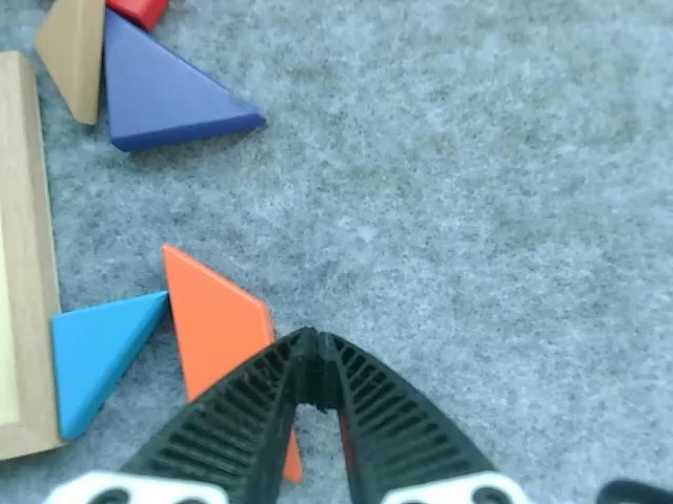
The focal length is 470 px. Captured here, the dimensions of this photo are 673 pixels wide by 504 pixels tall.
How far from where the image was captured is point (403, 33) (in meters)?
0.152

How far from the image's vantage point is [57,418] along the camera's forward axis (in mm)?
128

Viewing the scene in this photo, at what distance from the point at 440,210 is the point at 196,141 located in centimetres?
7.8

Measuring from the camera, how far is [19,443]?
0.126m

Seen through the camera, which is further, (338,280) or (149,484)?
(338,280)

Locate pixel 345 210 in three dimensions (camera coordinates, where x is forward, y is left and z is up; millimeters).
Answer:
(143, 1, 13)

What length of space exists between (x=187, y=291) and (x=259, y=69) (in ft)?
0.240

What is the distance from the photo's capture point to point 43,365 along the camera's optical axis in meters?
0.129

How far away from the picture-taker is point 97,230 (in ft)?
0.470

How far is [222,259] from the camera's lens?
0.141 m

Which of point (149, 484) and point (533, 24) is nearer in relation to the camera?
point (149, 484)

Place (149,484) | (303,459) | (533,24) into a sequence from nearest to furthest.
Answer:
1. (149,484)
2. (303,459)
3. (533,24)

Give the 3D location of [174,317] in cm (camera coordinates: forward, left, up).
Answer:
(13.9, 5.1, -1.9)

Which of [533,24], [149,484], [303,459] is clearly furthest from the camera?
[533,24]

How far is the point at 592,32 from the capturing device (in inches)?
5.92

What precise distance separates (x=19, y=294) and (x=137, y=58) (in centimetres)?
7.8

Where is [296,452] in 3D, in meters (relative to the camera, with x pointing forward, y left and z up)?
(0.125, 0.014, -0.053)

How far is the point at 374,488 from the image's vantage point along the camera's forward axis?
0.251 ft

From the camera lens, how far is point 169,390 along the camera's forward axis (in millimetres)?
135

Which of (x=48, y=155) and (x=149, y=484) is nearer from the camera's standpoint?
(x=149, y=484)

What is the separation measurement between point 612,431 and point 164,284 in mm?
133

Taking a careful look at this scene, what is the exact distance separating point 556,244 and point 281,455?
0.316 feet
